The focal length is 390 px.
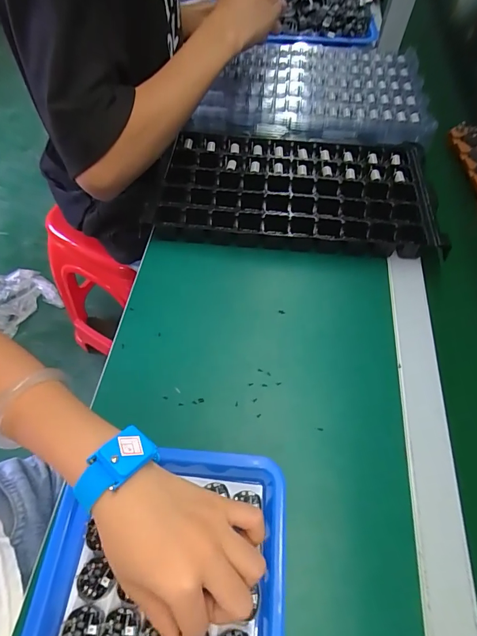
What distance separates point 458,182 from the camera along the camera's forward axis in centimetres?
53.9

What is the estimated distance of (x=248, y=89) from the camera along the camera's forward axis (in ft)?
1.931

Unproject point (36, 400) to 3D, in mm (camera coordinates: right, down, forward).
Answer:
(-150, 61, 284)

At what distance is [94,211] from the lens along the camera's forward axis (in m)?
0.656

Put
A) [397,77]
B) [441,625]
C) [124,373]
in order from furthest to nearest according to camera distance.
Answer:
[397,77] > [124,373] > [441,625]

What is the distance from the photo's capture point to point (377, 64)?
0.628 metres

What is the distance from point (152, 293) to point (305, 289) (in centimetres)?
17.7

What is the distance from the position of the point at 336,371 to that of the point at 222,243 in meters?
0.207

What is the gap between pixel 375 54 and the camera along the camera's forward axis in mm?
648

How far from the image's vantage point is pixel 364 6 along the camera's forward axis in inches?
29.01

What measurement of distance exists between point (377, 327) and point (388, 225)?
0.449 ft

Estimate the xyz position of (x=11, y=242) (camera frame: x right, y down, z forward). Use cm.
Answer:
(-80.0, -26.7, 135.8)

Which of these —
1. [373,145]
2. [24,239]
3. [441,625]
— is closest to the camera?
[441,625]

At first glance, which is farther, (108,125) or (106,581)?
(108,125)

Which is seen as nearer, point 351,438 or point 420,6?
point 351,438

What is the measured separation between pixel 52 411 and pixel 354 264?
0.356m

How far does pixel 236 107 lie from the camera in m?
0.571

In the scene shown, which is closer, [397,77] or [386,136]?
[386,136]

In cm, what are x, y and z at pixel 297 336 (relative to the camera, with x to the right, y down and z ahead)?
(6.5, 2.0, 42.1)

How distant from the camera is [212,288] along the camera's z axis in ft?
1.468

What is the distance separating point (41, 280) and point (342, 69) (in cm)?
106.3

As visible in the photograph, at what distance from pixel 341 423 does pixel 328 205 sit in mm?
272

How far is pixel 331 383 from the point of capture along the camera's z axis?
390mm
